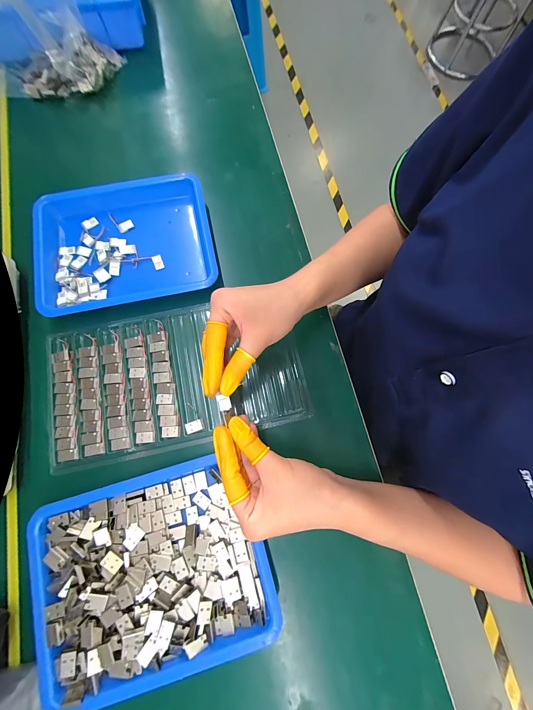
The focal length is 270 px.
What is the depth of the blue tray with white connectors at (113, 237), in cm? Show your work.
Endpoints: (33, 259), (210, 227)
Actual size ≈ 23.2 cm
Size in the image = √((210 − 33)² + (259 − 227)²) = 180 px
Distance from the camera = focal length × actual size ÷ size in the image = 270 × 23.2 ÷ 180 = 34.8 cm
